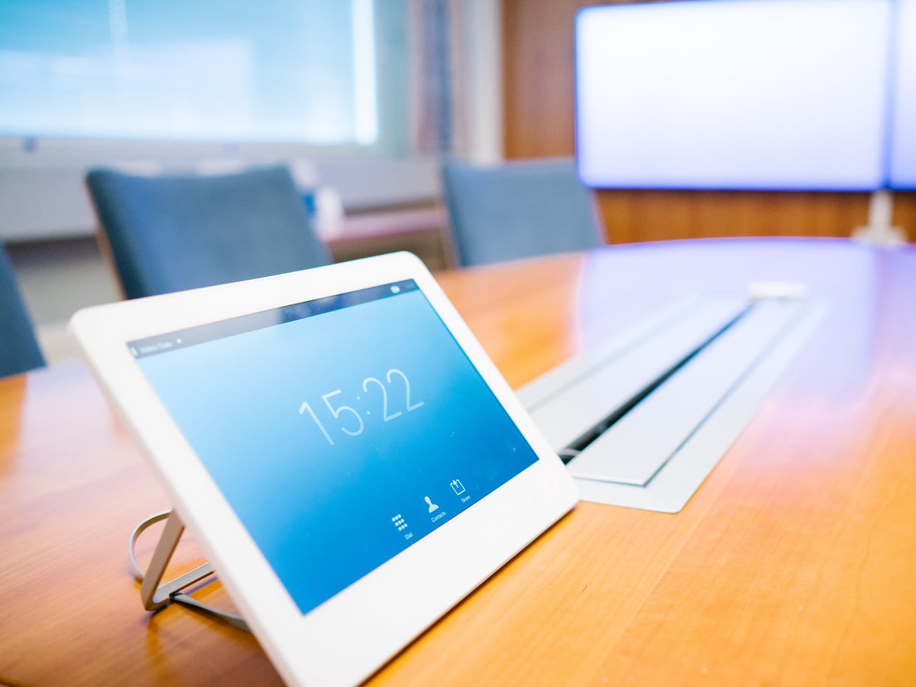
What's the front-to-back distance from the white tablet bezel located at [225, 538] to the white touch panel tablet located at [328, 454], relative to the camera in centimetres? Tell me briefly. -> Approximately 6.9 centimetres.
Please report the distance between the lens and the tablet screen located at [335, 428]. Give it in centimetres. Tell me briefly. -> Depth: 53.0 centimetres.
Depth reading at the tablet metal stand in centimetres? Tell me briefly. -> 51.3 centimetres.
